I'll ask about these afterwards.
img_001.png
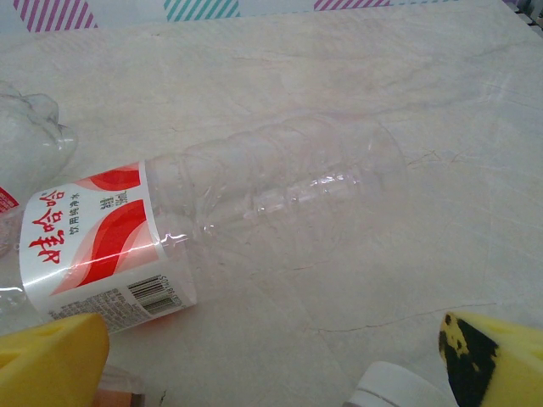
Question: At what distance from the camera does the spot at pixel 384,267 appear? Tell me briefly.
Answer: That's 0.171 metres.

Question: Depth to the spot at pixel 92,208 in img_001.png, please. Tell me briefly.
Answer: Close to 0.127 metres.

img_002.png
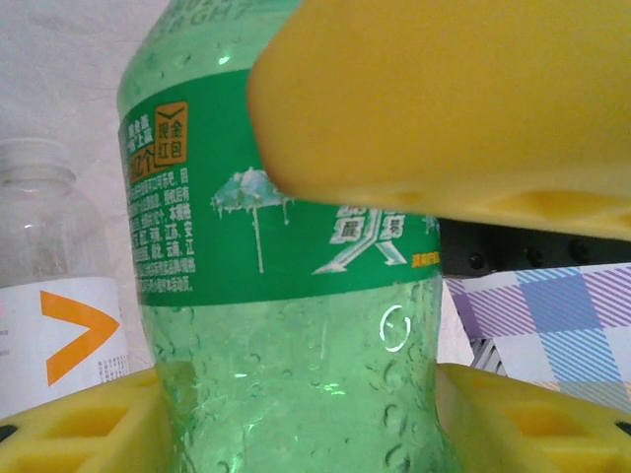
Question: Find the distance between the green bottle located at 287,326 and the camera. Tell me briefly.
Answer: 0.065 metres or so.

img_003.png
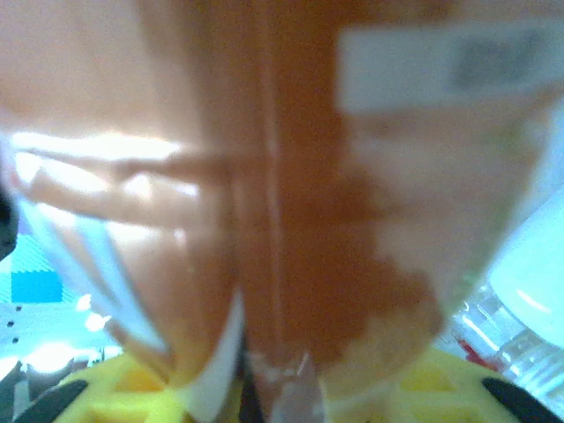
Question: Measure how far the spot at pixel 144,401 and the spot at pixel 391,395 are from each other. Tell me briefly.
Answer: Roughly 0.042 metres.

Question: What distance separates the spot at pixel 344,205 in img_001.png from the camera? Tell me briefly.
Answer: That's 0.198 metres.

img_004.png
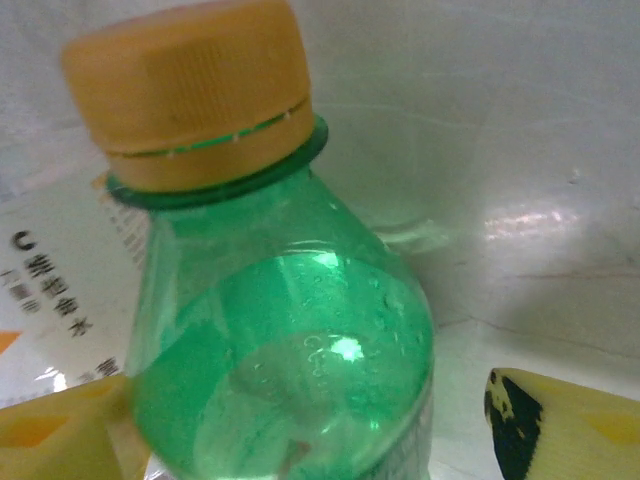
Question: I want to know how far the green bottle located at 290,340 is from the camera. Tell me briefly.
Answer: 0.080 metres, roughly.

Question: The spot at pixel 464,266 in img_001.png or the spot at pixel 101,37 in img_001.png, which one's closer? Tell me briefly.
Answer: The spot at pixel 464,266 in img_001.png, by the look of it.

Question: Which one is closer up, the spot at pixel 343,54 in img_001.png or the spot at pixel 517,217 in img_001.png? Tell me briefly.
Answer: The spot at pixel 517,217 in img_001.png is closest.

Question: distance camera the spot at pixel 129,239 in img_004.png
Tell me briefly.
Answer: Somewhere near 0.096 metres.

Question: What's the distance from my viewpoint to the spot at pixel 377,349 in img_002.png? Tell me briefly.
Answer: Roughly 0.069 metres from the viewpoint.

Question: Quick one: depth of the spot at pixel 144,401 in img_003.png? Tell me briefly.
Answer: It's 0.057 metres away.

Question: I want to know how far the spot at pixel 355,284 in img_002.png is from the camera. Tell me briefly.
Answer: That's 0.067 metres.

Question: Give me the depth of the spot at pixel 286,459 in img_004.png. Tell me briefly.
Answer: Approximately 0.077 metres.

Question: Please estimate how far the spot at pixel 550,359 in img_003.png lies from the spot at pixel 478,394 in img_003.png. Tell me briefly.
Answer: ~0.172 metres

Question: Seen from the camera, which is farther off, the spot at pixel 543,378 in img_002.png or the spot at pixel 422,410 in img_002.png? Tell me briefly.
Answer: The spot at pixel 543,378 in img_002.png is deeper.

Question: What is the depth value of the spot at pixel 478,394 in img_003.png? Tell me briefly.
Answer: 0.058 metres from the camera.

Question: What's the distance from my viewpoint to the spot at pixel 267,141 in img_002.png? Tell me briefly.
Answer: Somewhere near 0.040 metres.

